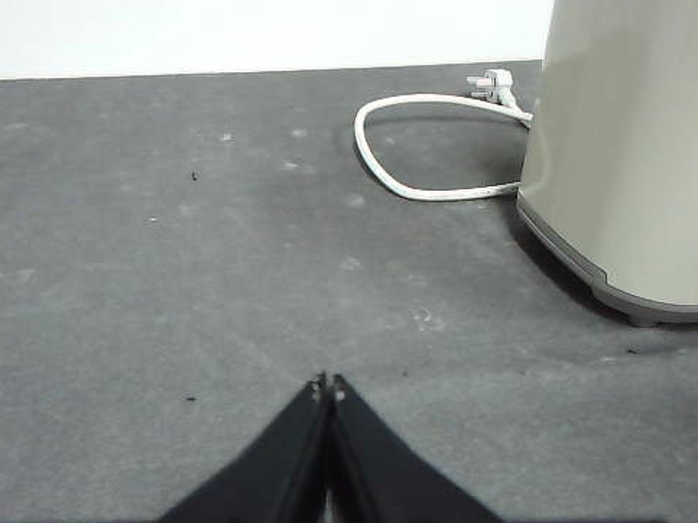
I need to know which of the point at (237, 489) and the toaster at (664, 133) is farther from the camera. -> the toaster at (664, 133)
Give the depth of the point at (588, 227) relative to the camera. -> about 35.0cm
Quick one: depth of the point at (599, 387)? -> about 31.7cm
Guess how far the point at (191, 478) is from the lens. -> about 26.3cm
Tell me: the point at (187, 130) or the point at (85, 347), which is nearer the camera? -> the point at (85, 347)
